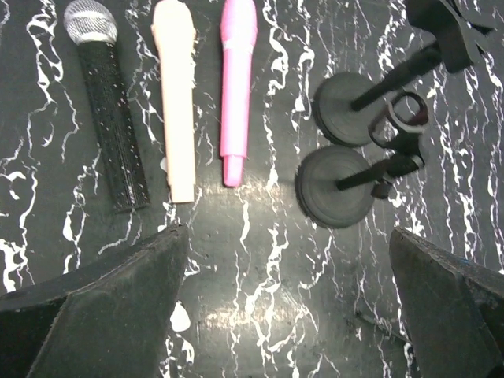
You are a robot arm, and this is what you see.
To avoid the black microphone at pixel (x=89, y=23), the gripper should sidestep right.
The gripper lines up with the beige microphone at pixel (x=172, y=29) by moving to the left.
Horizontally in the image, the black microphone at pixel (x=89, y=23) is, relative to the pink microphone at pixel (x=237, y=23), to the left.
